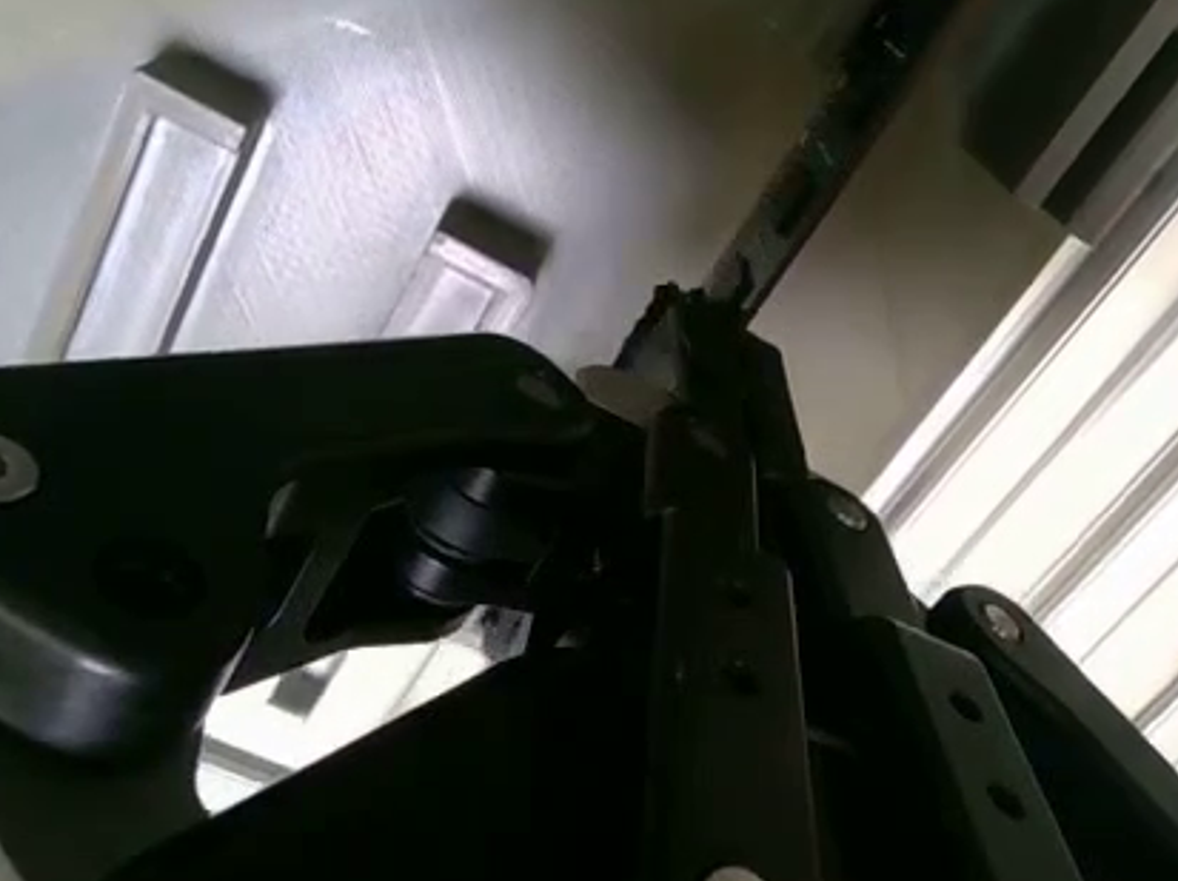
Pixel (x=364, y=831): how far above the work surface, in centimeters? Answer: 12.8
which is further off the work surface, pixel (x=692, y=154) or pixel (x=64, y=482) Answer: pixel (x=64, y=482)
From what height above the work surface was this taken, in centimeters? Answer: 17.6
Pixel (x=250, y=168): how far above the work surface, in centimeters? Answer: 0.0
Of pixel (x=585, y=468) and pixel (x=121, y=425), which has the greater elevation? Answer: pixel (x=121, y=425)
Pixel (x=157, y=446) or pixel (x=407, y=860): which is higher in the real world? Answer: pixel (x=407, y=860)
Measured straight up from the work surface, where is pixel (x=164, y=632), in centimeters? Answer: 12.1
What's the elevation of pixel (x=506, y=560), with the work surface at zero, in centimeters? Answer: 8.8
